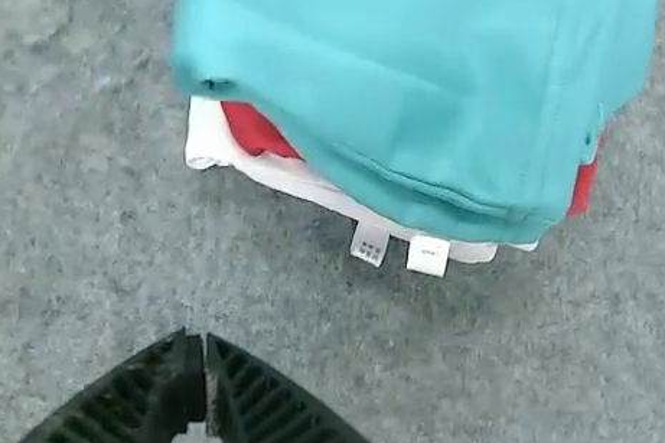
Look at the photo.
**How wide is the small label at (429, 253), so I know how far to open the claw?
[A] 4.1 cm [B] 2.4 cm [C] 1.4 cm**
[C] 1.4 cm

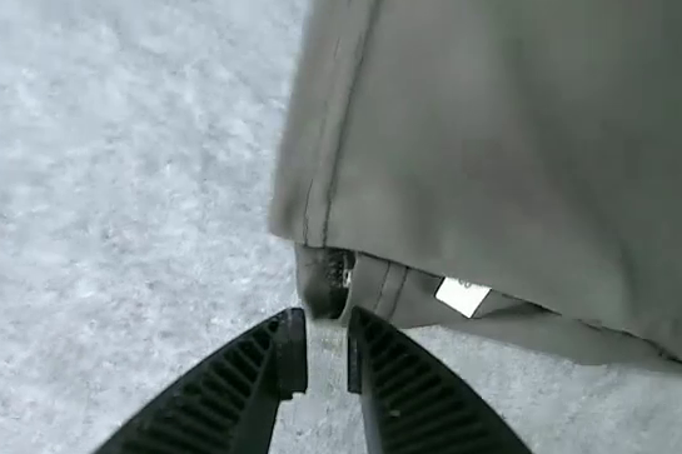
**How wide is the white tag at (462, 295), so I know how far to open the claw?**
1.1 cm

